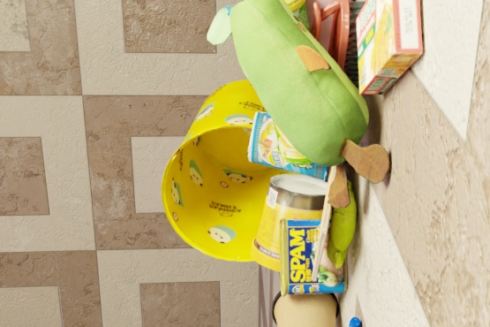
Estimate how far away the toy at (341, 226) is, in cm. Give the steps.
Edges: (349, 182), (338, 270)
Physical size ≈ 10.7 cm
Size in pixels = √((349 - 338)² + (270 - 182)²) = 89 px
Focal length ≈ 810 px
Distance = focal length · physical size / size in pixels = 810 · 10.7 / 89 = 97.4 cm
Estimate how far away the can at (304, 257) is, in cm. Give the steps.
Edges: (312, 219), (312, 294)
Physical size ≈ 9.8 cm
Size in pixels = 294 - 219 = 75 px
Distance = focal length · physical size / size in pixels = 810 · 9.8 / 75 = 105.8 cm
